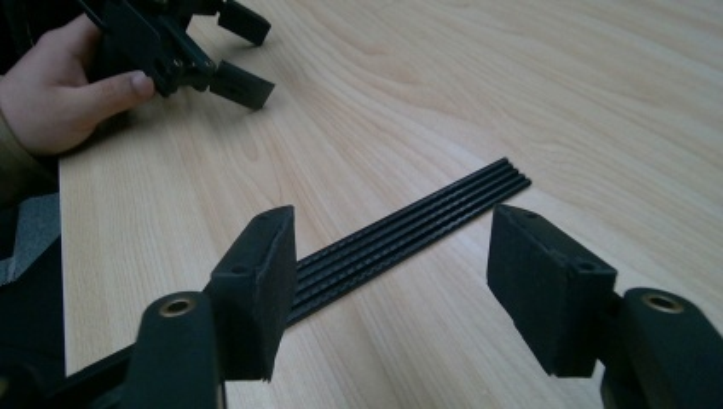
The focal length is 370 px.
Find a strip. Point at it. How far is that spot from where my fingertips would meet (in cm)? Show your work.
Where the fingertips would meet: pixel (390, 225), depth ≈ 11.2 cm
Strip: pixel (345, 264), depth ≈ 18.4 cm
Ahead = object depth - fingertip depth = 18.4 - 11.2 = 7.2 cm
Right of the fingertips ≈ -1.7 cm
Down from the fingertips ≈ 2.4 cm
Straight-line distance = √(ahead² + right² + down²) = √(7.2² + (-1.7)² + 2.4²) = 7.8 cm
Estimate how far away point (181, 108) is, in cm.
29.0
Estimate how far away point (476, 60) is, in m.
0.278
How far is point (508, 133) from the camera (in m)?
0.228
